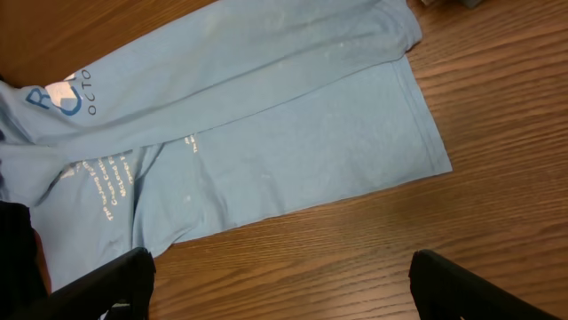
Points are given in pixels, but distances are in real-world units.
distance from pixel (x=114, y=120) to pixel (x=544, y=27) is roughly 49 centimeters
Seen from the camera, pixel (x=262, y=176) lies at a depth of 33 centimeters.
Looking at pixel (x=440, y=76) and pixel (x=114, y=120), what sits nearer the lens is pixel (x=440, y=76).
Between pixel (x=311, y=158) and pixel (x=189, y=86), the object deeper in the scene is pixel (x=189, y=86).
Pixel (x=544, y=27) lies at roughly 24 centimeters from the camera.
